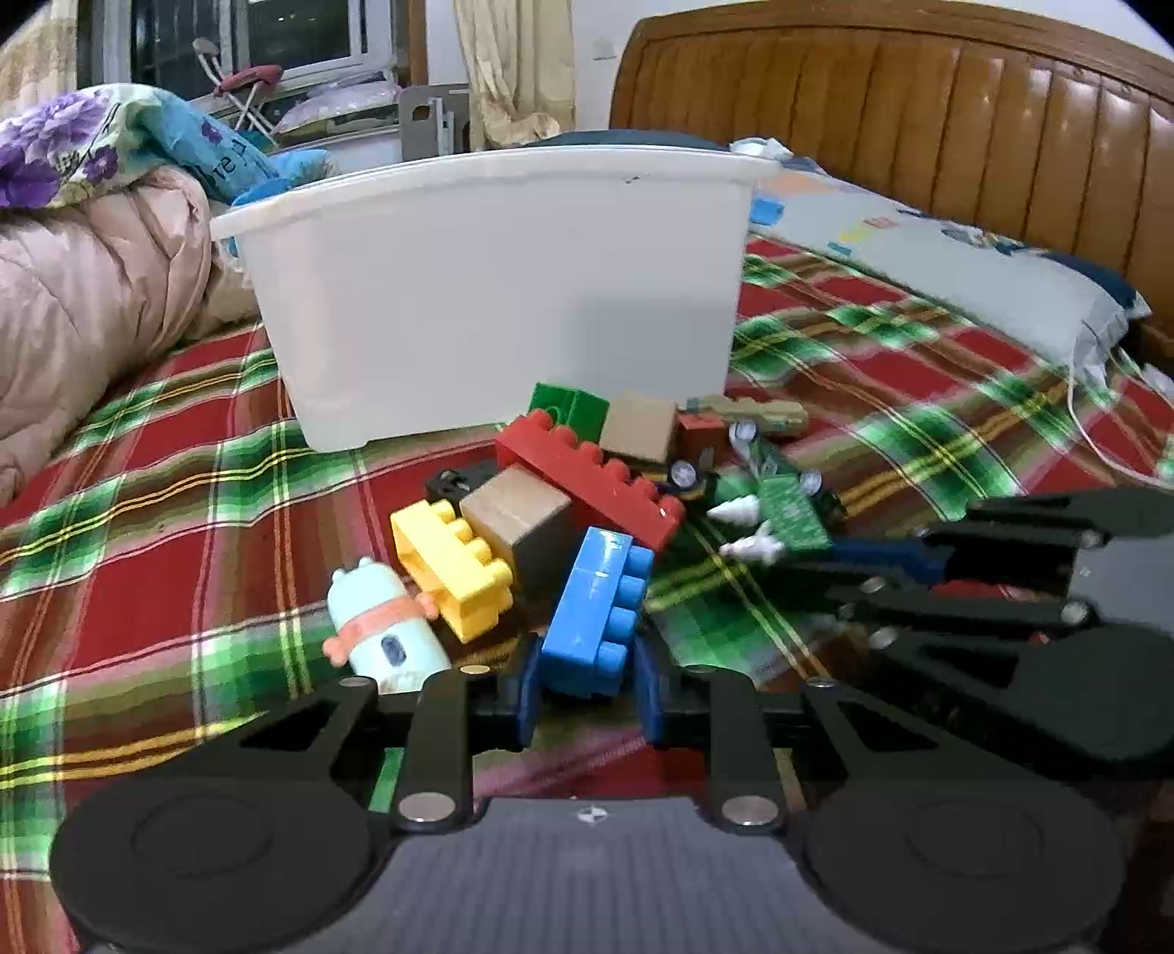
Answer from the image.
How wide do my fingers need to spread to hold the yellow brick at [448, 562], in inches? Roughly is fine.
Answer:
1
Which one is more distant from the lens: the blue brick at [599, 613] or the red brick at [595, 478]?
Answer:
red brick
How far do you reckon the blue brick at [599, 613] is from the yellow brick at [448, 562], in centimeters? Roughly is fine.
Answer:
6
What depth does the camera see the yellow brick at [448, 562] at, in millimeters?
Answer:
174
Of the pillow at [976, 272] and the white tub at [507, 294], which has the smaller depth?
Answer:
white tub
